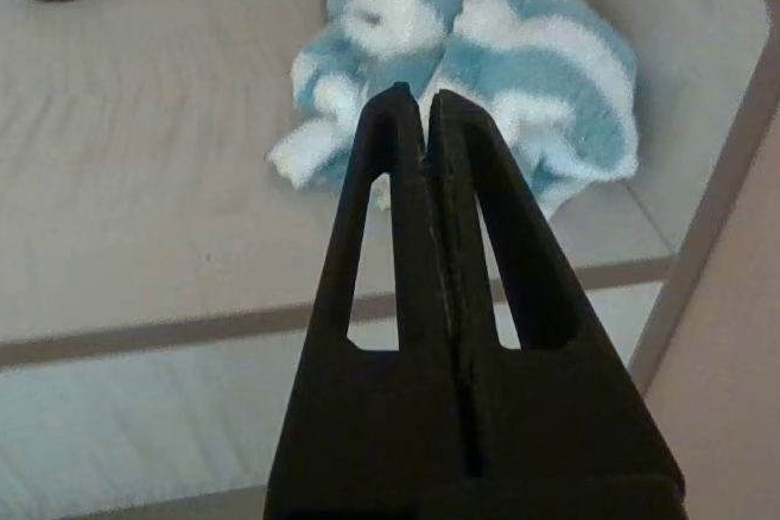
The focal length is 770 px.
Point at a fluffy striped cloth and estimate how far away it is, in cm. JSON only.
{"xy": [512, 45], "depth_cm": 38.4}
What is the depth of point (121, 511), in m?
0.454
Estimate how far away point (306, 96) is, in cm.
46.1
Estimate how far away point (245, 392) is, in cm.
40.7
